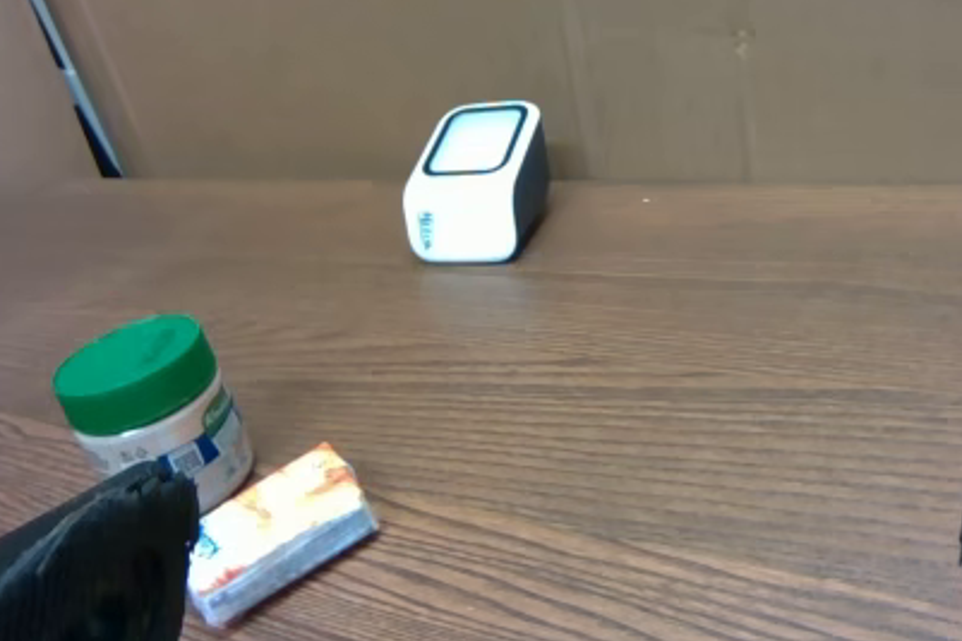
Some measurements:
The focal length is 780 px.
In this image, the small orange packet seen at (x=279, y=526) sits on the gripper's left.
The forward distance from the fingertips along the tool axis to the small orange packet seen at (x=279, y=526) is 7 in.
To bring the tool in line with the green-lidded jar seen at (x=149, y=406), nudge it left.
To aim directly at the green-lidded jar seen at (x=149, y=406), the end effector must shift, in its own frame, down.
